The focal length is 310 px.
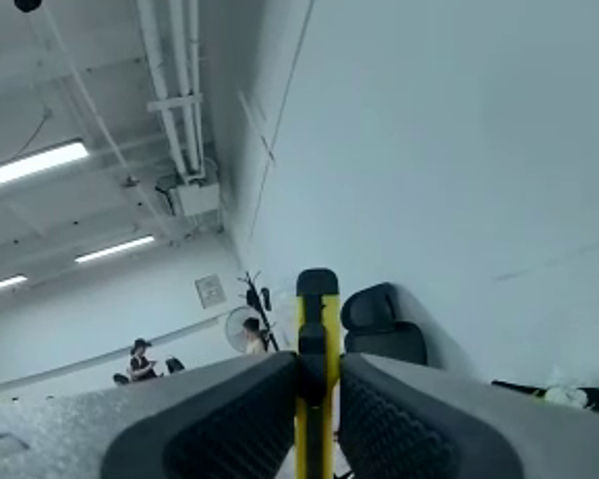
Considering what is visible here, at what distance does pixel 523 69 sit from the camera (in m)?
0.44

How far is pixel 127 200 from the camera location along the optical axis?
14.813 feet

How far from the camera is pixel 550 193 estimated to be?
48.3cm

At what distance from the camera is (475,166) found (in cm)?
63.1

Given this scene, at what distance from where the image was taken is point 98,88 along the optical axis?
8.302 feet

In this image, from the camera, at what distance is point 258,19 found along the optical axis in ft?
4.83

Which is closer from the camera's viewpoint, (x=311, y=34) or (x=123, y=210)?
(x=311, y=34)

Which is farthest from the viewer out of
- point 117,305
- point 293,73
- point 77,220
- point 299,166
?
point 117,305

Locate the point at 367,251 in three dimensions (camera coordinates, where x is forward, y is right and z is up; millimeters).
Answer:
(1258, 277, -53)

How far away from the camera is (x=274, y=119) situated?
1.73 metres

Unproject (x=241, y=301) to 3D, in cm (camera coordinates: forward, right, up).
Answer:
(646.2, -119.7, -128.8)

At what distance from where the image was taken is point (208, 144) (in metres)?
3.97

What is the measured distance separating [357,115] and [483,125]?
0.50 meters

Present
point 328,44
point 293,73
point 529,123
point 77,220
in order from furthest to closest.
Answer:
point 77,220 → point 293,73 → point 328,44 → point 529,123

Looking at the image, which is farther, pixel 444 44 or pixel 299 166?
pixel 299 166

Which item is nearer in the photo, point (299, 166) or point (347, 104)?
point (347, 104)

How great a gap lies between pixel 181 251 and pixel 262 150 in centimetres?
468.7

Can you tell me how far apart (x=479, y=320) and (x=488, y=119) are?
53.3 cm

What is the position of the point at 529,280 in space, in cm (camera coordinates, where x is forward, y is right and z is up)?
(58.8, 49.9, -10.2)

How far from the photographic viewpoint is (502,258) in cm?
64.5

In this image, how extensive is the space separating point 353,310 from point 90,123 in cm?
324.7

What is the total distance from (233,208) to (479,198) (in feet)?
13.40

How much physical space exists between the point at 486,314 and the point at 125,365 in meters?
6.91
